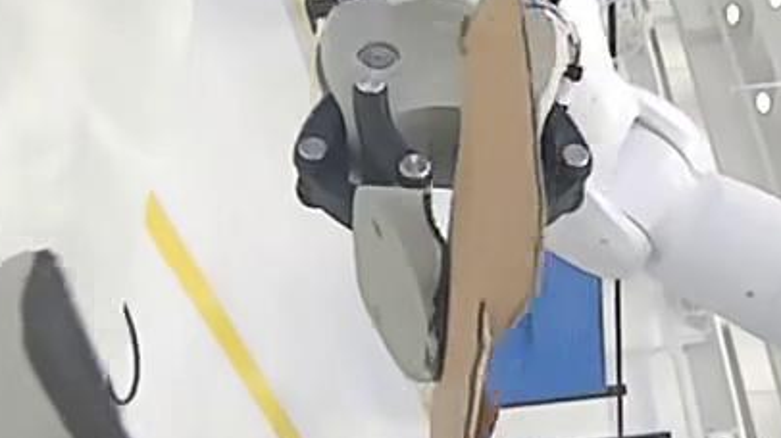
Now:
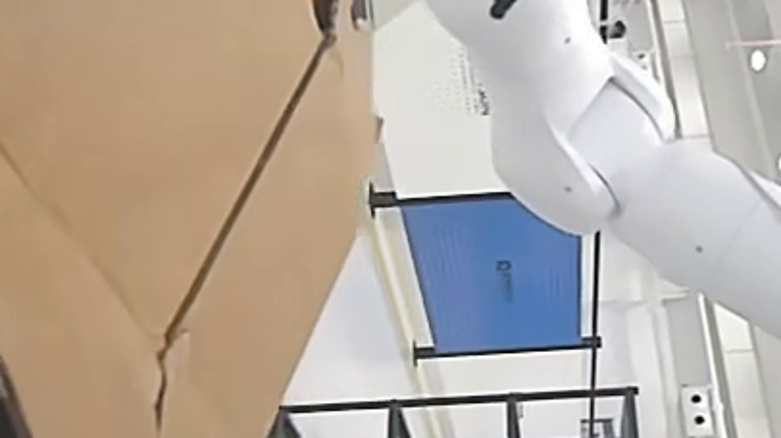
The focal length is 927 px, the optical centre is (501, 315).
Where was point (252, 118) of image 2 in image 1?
moved
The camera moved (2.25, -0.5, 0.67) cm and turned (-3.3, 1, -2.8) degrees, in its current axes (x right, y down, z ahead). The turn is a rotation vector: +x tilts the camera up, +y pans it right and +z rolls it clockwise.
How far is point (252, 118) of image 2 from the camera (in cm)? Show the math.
Match in image 1: it moved, so can't triangulate
Estimated depth ≈ 16.2 cm
